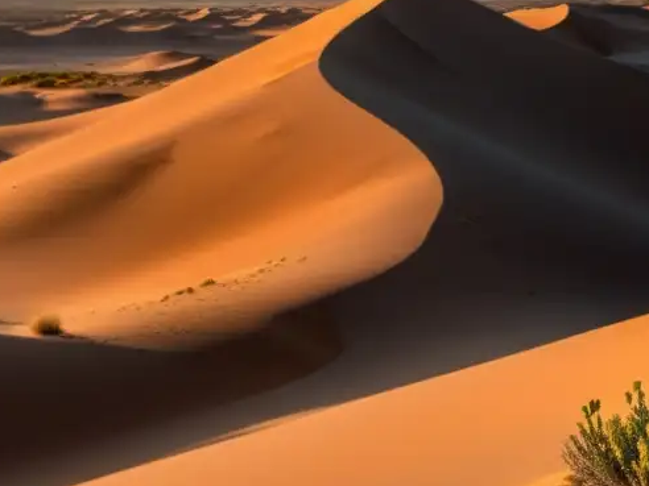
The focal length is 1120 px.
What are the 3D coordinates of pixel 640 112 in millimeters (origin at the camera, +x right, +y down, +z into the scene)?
(6609, -2757, 23031)

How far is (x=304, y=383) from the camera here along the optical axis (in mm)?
10595

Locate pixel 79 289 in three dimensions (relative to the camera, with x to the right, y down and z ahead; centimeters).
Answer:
(-326, 63, 1554)

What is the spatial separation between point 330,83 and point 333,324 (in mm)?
10722

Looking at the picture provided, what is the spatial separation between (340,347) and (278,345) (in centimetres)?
65

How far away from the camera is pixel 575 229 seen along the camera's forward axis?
15.4 m

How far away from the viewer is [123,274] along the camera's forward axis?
16053 mm

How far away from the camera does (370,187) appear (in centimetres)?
1699

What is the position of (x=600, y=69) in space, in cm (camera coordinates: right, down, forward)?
(632, -401, 2532)

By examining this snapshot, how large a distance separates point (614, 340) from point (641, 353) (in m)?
0.83

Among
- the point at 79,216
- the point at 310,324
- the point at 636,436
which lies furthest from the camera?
the point at 79,216

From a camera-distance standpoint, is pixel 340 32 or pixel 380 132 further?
pixel 340 32

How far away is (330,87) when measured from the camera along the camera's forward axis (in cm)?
2150

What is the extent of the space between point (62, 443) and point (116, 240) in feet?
26.9

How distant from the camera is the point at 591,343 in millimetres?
9433

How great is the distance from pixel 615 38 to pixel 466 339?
50740mm

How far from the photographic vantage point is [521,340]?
1167 centimetres

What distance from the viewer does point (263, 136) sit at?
2001cm

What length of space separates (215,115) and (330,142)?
141 inches

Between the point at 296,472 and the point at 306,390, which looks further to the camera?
the point at 306,390

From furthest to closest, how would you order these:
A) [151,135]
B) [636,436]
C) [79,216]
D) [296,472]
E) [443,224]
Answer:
[151,135]
[79,216]
[443,224]
[296,472]
[636,436]

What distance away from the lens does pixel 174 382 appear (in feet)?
34.9

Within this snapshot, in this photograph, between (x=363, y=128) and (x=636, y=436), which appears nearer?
(x=636, y=436)
